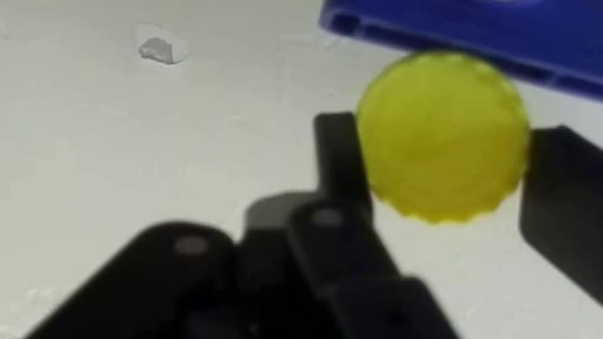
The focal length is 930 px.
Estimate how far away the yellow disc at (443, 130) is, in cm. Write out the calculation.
Physical size ≈ 3.0 cm
Endpoints: (432, 52), (456, 221)
Size in pixels = sqrt((456 - 432)^2 + (221 - 52)^2) = 171 px
Depth = focal length * physical size / size in pixels = 930 * 3.0 / 171 = 16.3 cm
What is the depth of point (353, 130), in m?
0.15
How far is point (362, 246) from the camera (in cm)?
11.8
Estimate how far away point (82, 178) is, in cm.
32.5
